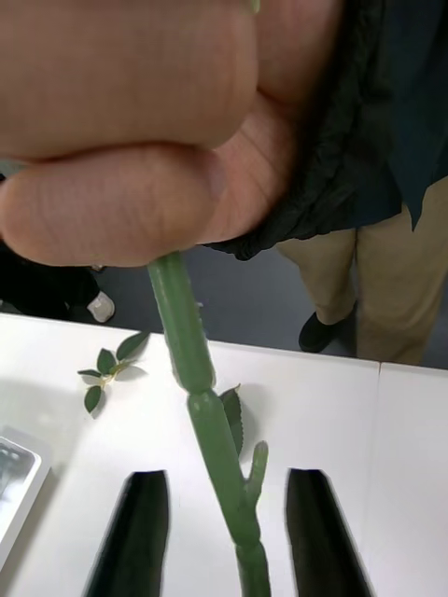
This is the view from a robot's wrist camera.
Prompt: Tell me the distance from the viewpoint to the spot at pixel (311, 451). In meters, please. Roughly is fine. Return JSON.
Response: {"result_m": 0.44}

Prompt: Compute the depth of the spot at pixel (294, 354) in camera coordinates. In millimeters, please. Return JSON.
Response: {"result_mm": 517}

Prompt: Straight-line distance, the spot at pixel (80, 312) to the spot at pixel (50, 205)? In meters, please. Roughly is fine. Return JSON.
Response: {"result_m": 1.72}

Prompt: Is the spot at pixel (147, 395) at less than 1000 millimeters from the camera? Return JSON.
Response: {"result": true}

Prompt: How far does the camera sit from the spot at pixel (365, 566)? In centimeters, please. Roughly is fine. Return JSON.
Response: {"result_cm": 36}

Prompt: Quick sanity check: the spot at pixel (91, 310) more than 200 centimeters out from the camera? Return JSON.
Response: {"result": false}

